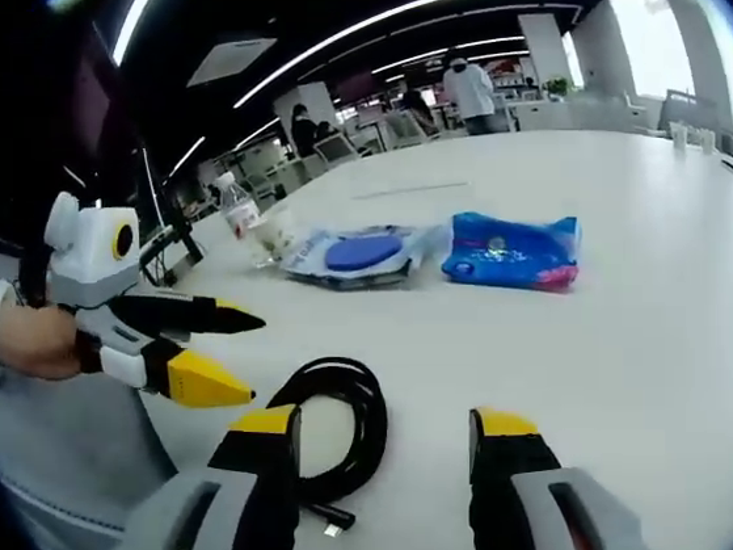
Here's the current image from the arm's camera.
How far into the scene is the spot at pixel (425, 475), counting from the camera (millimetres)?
~118 mm
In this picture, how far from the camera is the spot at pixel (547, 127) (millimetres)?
~2205 mm
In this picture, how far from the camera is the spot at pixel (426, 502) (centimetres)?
~10.4 cm
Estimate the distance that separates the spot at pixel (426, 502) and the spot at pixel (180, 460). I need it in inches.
~8.7 in
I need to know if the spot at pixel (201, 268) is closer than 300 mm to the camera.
no
